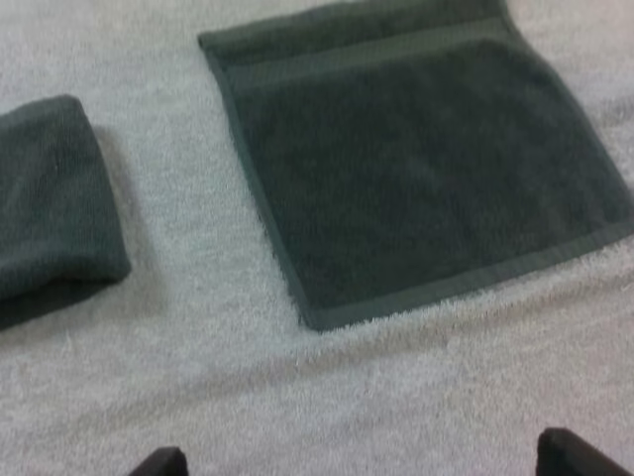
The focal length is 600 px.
The spot at pixel (x=292, y=346) sits 396 mm from the camera.
The distance from the camera to the spot at pixel (x=514, y=142) exceeds that to the spot at pixel (x=145, y=344) by 94 mm.
Going straight from the spot at pixel (x=237, y=294) to the spot at pixel (x=208, y=441) covers 95 mm.
Along the camera's viewing axis, the spot at pixel (x=330, y=62) is 493 mm out.
From where the picture was taken, the spot at pixel (x=208, y=441) is about 368 mm away.
Measured from the camera, the spot at pixel (x=237, y=294) is 406 mm away.
The spot at pixel (x=15, y=210) appears at a camera distance of 382 mm.
